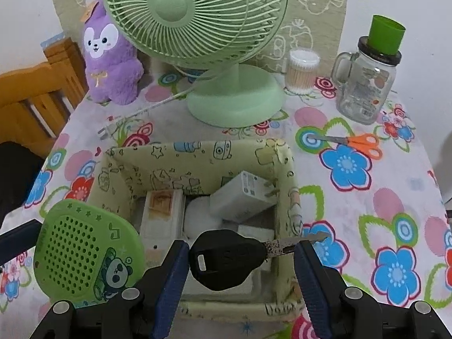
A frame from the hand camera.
To put the fuzzy purple plush toy at the image centre by turning the camera, should the camera turn left or right? left
Suppose a half-photo thumbnail must exclude the fuzzy purple plush toy. Which half, left or right, should it show? right
